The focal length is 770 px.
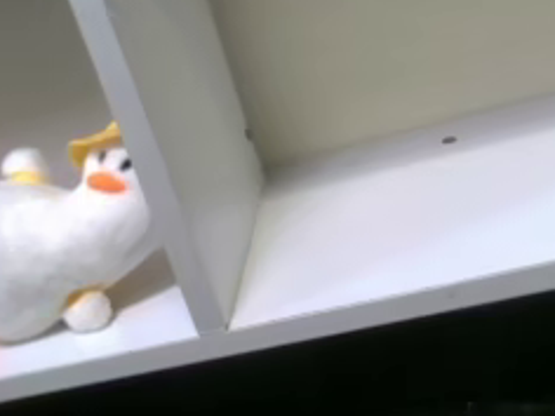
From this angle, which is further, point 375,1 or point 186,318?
point 375,1

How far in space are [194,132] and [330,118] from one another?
0.15 metres

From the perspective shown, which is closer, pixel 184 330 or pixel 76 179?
pixel 184 330

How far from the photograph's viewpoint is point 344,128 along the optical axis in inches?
19.97

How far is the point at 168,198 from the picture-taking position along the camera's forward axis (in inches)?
12.92

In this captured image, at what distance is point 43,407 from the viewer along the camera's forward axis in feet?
1.47

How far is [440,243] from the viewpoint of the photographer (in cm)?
35.5

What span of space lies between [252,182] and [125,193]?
110 mm

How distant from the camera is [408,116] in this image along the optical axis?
0.50 metres

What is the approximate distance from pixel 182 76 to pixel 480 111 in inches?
8.28

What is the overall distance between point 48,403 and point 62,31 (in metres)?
0.22

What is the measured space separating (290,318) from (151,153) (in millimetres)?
92

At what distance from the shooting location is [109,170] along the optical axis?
38.0 cm

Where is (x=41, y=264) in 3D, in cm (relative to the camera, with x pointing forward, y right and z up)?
(37.0, -11.5, -2.8)

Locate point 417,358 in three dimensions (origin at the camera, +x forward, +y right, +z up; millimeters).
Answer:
(400, 73, -79)

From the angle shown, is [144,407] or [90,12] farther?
[144,407]

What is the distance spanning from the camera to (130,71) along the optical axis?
0.31m

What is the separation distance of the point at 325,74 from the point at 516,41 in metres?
0.12

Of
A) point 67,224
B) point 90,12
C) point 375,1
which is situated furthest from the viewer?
point 375,1

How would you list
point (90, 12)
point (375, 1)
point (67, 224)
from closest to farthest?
point (90, 12) < point (67, 224) < point (375, 1)

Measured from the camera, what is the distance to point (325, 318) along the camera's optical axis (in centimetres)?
33.2

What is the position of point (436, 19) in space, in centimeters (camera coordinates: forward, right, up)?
(47.8, 9.4, 11.1)

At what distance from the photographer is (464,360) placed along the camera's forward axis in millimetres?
389
